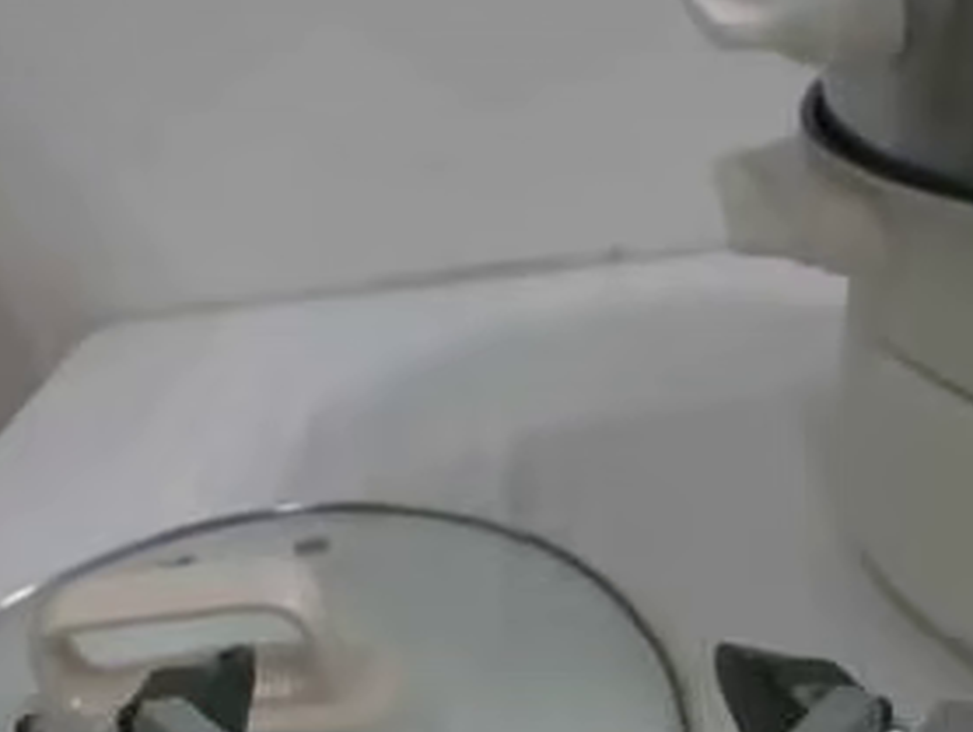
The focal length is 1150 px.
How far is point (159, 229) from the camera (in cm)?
70.1
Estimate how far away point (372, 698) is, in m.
0.326
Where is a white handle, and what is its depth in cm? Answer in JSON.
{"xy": [810, 8], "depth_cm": 28.6}
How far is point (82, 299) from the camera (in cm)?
72.4
